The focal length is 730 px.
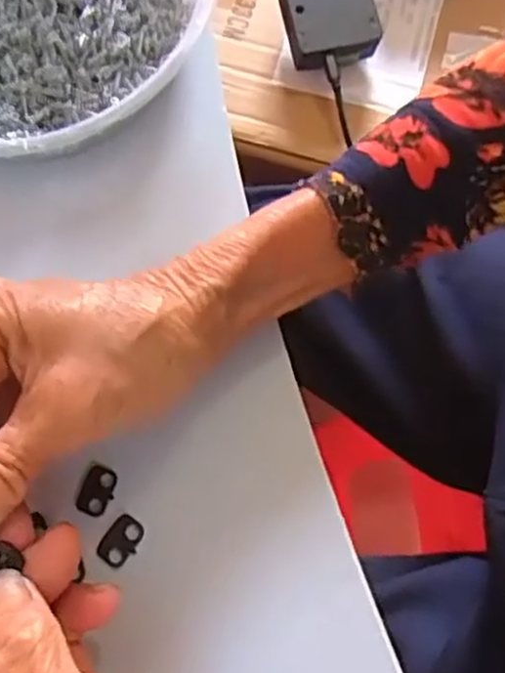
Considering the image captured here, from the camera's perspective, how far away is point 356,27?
597mm

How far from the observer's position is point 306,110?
628 mm

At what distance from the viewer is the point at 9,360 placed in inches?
9.28

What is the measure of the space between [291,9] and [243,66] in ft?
0.21

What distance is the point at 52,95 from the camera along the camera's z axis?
1.052 ft

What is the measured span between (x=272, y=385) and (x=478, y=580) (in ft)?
0.76

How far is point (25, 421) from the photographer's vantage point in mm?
225

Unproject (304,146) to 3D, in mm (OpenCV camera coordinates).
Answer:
(44, -162, 612)

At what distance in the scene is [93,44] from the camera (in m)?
0.32

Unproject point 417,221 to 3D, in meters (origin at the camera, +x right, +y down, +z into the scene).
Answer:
(0.066, -0.047, 0.296)

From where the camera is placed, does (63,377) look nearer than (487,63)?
Yes

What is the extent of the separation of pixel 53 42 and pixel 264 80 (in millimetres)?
343

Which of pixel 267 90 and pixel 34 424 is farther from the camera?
pixel 267 90

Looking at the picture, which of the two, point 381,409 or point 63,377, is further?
point 381,409

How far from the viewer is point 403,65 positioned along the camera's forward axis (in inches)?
25.28

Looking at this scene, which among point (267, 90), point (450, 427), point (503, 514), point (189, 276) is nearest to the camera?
point (189, 276)

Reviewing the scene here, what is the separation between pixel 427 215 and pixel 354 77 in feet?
1.27

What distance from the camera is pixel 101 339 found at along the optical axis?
9.08 inches

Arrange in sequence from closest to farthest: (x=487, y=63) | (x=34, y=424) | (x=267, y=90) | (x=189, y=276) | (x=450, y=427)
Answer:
(x=34, y=424)
(x=189, y=276)
(x=487, y=63)
(x=450, y=427)
(x=267, y=90)

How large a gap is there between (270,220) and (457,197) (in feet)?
0.27

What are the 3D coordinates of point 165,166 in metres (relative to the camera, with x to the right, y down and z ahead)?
(-0.040, -0.078, 0.327)

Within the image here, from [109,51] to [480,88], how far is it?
0.529 ft

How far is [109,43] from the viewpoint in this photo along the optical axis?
1.052ft
